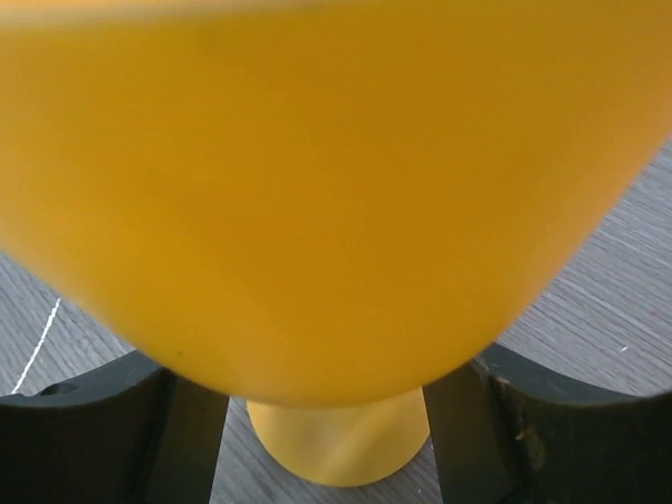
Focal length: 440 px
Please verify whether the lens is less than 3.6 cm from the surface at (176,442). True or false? False.
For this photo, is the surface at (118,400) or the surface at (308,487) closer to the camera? The surface at (118,400).
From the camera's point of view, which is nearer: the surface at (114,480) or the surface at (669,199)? The surface at (114,480).
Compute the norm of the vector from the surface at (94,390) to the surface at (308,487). 10.3 cm.
